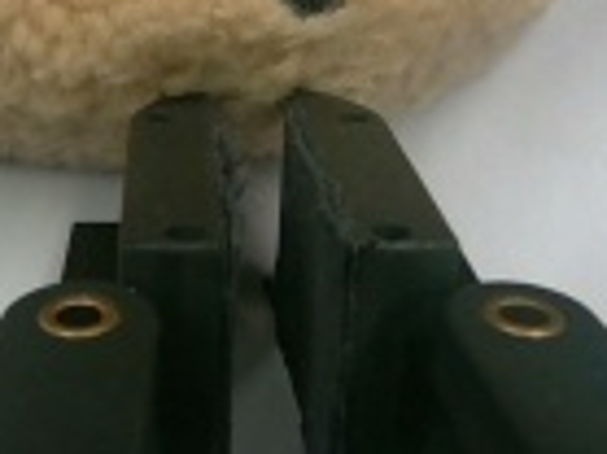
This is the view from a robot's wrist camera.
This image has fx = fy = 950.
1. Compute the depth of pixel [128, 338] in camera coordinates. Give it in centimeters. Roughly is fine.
7 centimeters
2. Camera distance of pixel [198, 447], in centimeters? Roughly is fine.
8 centimeters
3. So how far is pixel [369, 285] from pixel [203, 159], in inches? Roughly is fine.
1 inch
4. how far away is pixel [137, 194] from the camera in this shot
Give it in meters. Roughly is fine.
0.08 meters
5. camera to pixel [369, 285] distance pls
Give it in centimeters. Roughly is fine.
8 centimeters
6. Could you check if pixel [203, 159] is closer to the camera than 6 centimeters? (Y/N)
N
